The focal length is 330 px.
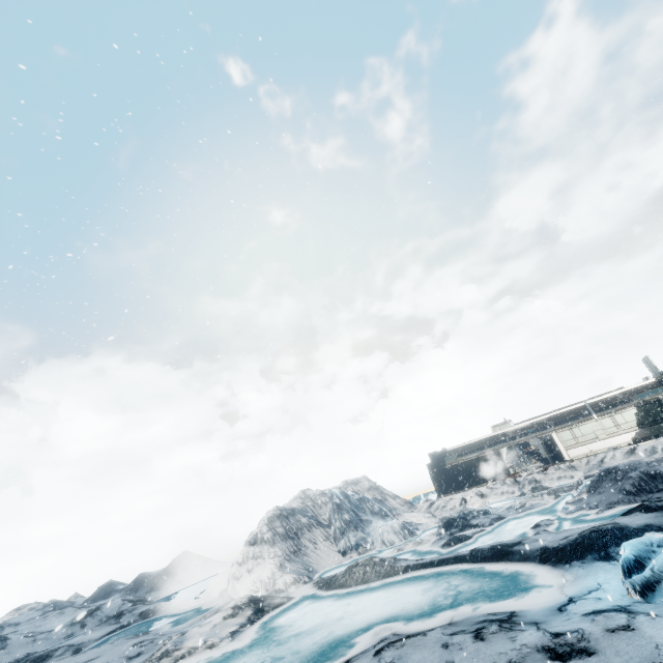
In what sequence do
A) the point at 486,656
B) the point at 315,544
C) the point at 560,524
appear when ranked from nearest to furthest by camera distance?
the point at 486,656 → the point at 560,524 → the point at 315,544

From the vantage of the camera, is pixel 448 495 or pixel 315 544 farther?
pixel 448 495

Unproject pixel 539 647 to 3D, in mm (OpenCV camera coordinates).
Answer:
(4589, 6992, 7324)

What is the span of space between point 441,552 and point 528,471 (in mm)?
19002

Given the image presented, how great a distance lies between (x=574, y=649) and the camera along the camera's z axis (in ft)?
22.8

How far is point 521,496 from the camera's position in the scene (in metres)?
28.1

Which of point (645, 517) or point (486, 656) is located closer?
point (486, 656)

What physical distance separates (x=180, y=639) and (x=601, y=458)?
3312 cm

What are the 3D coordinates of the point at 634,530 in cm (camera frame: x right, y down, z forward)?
(1057, 696, 1156)

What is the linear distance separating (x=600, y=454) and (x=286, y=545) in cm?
2833

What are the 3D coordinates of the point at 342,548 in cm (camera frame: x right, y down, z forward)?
(90, 1793, 2739)

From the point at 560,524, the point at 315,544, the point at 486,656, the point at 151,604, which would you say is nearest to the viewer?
the point at 486,656

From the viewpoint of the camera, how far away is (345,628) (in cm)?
1359

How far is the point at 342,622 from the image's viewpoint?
47.0ft

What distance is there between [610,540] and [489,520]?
11945mm

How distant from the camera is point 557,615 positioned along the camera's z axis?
8570 mm

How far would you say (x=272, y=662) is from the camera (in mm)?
12656

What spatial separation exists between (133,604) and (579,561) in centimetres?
4274

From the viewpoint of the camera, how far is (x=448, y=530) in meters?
23.0

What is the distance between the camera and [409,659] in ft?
28.6

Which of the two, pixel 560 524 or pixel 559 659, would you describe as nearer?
pixel 559 659

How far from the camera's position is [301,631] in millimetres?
14688

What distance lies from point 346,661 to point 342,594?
841cm
